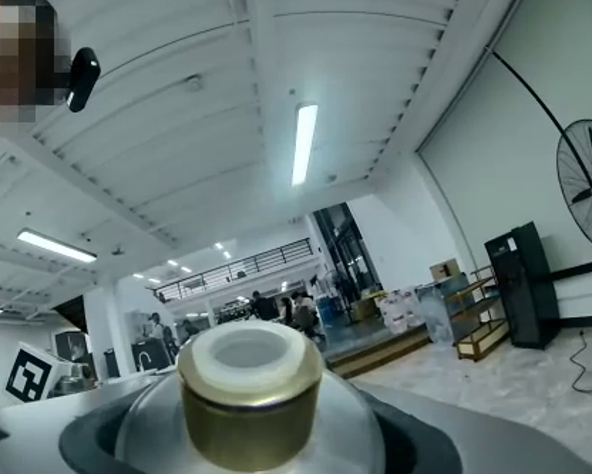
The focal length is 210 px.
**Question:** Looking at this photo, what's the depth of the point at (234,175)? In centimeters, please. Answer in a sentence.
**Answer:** The point at (234,175) appears at a camera distance of 275.8 centimeters.

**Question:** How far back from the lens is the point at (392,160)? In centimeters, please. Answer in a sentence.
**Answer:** The point at (392,160) lies at roughly 341.4 centimeters from the camera.

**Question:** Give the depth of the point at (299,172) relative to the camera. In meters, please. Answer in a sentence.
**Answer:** The point at (299,172) lies at roughly 2.627 meters from the camera.

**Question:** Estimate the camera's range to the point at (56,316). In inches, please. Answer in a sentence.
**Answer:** The distance between the lens and the point at (56,316) is 136.1 inches.

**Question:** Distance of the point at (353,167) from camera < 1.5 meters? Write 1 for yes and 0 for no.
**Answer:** 0

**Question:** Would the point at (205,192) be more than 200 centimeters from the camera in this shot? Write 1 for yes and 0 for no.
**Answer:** 1

